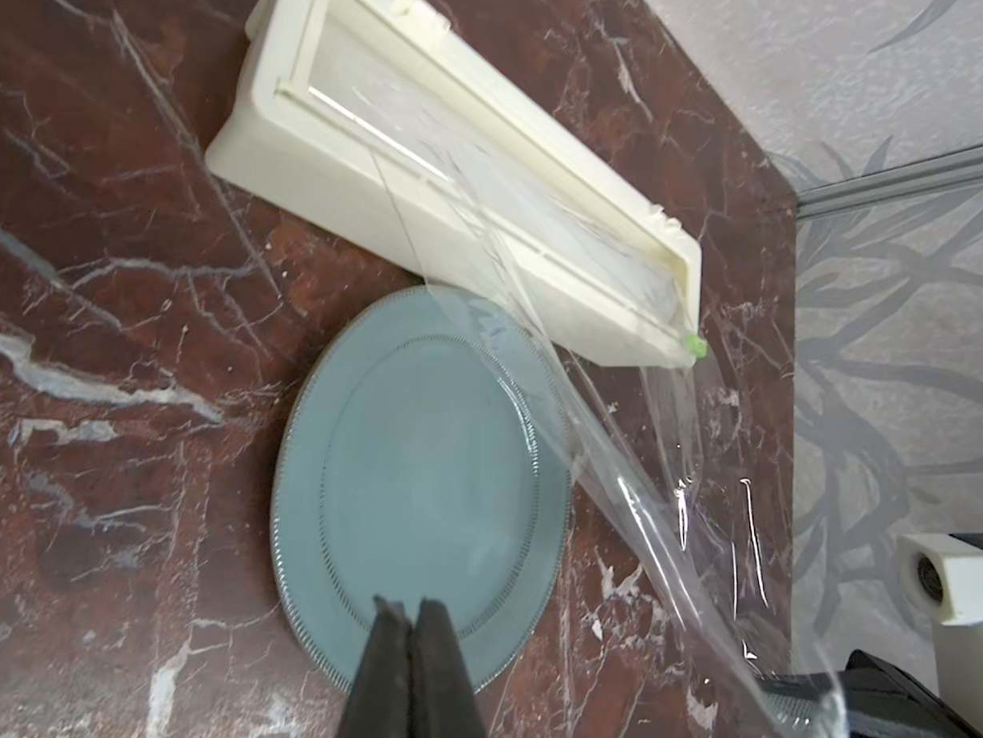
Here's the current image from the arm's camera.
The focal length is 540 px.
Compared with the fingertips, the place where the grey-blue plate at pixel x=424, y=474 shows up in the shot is higher.
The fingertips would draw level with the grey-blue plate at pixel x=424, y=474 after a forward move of 18.3 centimeters.
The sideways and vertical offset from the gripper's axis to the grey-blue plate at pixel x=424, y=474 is 0.7 centimeters right and 12.7 centimeters down.
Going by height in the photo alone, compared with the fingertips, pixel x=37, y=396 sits higher.
